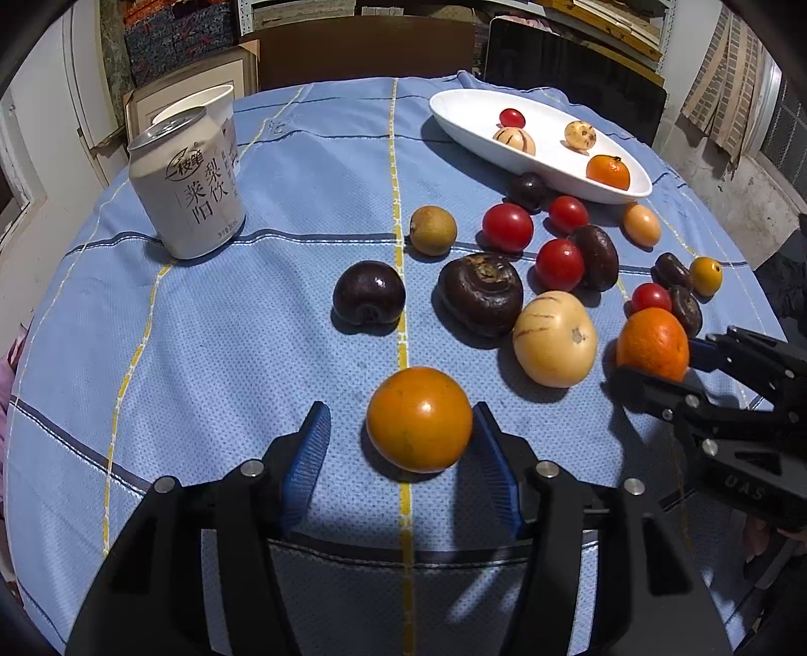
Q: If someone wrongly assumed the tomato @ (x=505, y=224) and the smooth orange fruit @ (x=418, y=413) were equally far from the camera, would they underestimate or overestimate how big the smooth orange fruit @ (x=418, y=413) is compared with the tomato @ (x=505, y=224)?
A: overestimate
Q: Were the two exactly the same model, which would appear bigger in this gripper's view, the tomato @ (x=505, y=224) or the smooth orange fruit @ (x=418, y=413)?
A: the smooth orange fruit
